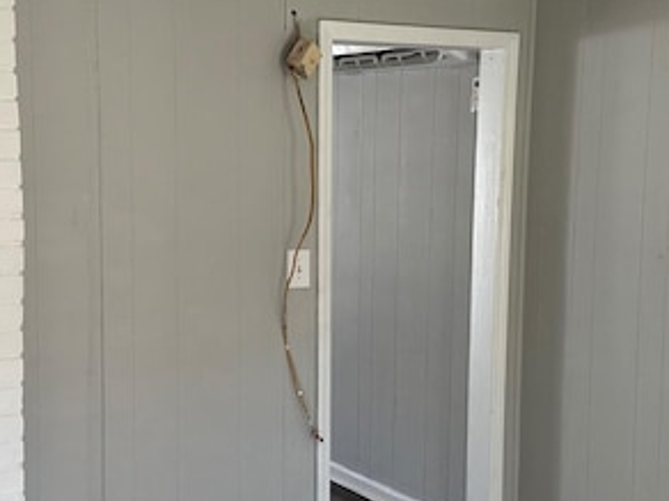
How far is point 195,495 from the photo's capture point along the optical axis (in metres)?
3.13

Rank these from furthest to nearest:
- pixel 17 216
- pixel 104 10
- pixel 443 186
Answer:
pixel 443 186
pixel 104 10
pixel 17 216

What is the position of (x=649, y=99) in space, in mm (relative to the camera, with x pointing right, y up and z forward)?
(966, 464, 3289)

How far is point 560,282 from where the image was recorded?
3.61 meters

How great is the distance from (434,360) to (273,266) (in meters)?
1.18

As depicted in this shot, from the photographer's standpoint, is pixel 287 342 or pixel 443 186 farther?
pixel 443 186

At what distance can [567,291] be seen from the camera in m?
3.59

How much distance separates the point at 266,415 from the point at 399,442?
1.25 m

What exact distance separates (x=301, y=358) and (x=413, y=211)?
3.61 ft

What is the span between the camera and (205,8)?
9.84 ft

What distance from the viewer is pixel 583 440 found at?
3567 mm

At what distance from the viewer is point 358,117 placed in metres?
4.44

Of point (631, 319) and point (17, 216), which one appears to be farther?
point (631, 319)

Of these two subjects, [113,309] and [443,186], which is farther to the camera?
[443,186]

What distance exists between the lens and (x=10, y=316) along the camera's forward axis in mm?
2359

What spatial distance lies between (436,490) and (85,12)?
237 cm

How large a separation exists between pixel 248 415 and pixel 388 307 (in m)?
1.30

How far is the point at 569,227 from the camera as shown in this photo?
11.7ft

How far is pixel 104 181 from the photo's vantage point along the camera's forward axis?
2.86 m

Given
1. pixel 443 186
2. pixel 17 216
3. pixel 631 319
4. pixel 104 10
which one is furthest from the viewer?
pixel 443 186

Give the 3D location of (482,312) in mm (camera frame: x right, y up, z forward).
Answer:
(522, -220, 3762)

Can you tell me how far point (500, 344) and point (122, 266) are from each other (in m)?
1.46

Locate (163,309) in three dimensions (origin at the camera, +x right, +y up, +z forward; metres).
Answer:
(-0.49, -0.17, 3.00)
